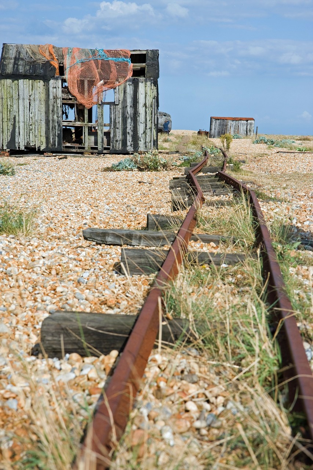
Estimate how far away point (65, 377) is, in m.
2.090
